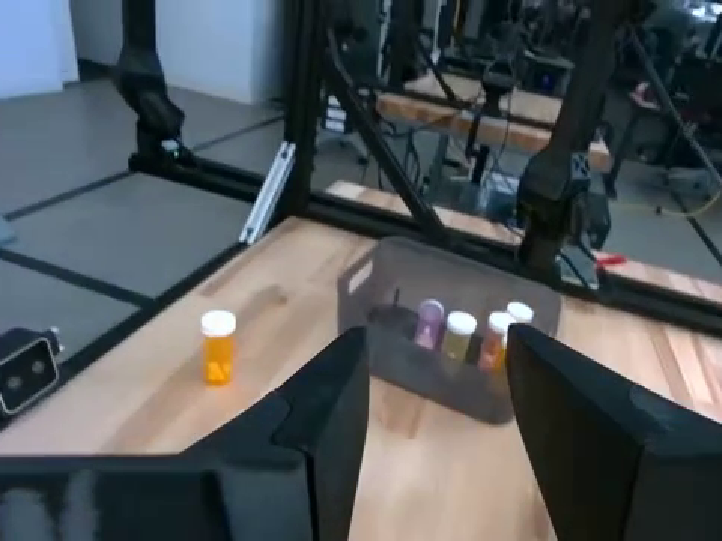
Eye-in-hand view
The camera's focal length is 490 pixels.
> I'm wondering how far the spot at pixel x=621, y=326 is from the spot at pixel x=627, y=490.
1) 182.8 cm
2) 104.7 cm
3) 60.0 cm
3) 60.0 cm
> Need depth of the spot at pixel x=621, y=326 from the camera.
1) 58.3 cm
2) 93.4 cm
1) 58.3 cm
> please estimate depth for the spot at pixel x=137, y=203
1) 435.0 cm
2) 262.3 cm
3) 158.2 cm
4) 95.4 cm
2) 262.3 cm
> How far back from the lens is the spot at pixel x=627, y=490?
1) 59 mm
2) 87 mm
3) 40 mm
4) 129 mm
1) 59 mm
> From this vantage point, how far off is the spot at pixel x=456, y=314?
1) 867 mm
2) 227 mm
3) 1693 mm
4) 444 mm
4) 444 mm
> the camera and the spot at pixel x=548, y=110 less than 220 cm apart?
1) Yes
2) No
1) Yes
